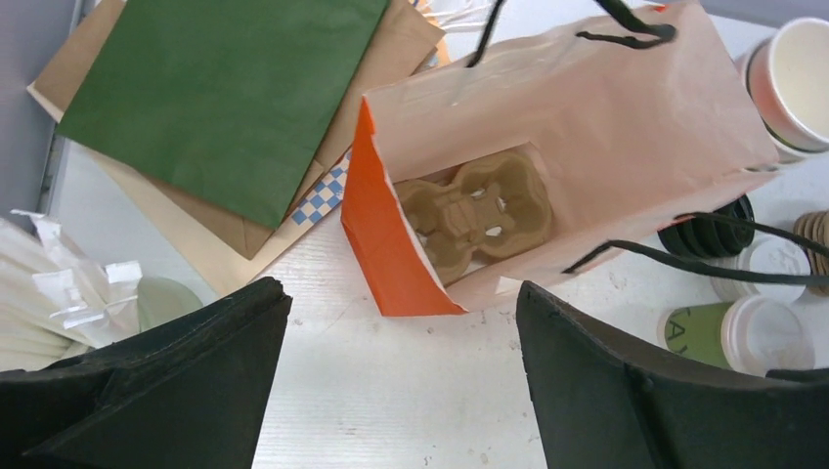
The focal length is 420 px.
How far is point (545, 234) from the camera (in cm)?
45.8
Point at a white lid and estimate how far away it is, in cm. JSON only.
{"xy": [766, 339], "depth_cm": 39.6}
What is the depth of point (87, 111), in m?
0.373
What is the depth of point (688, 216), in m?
0.225
